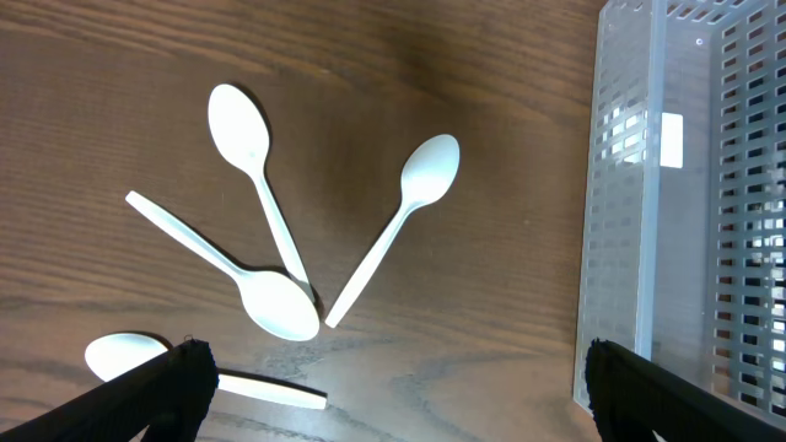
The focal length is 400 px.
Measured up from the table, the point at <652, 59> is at 8cm.
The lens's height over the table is 30cm.
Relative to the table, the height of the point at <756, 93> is 4cm.
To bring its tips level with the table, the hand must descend 20cm.
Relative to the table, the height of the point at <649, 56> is 8cm.
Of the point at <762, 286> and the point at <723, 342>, the point at <723, 342> is lower.
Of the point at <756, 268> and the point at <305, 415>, the point at <305, 415> is lower.
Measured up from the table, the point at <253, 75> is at 0cm.
